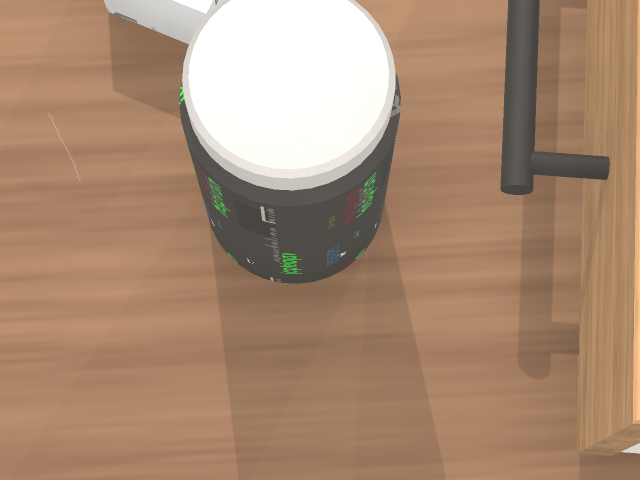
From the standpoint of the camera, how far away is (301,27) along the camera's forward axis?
0.37 metres

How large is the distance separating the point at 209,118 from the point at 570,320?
0.580 ft

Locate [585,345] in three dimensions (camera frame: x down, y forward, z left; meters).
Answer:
(0.037, 0.446, -0.092)

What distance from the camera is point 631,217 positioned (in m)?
0.39

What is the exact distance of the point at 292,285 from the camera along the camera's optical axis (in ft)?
1.55

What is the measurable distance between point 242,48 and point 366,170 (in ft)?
0.17

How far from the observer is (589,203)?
0.46 m

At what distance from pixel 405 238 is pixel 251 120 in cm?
13.3

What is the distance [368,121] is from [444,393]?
140mm

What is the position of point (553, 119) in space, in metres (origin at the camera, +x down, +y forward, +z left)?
(-0.046, 0.491, -0.089)

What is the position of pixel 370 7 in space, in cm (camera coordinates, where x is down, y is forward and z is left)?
(-9.1, 50.3, -2.0)

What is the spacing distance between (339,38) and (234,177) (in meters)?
0.05

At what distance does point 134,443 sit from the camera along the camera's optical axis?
457 mm

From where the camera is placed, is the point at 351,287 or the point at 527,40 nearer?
the point at 527,40

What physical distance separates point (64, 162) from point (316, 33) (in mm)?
155

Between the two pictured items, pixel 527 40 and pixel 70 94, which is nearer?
pixel 527 40

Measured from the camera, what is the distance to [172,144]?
48.7 cm

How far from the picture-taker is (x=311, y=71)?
36.3 cm

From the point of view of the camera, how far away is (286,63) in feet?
1.19

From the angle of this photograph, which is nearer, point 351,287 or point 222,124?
point 222,124

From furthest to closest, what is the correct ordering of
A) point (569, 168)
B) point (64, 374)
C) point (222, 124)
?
1. point (64, 374)
2. point (569, 168)
3. point (222, 124)

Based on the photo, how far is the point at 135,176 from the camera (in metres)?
0.48

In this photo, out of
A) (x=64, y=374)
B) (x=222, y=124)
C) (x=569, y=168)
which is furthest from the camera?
(x=64, y=374)
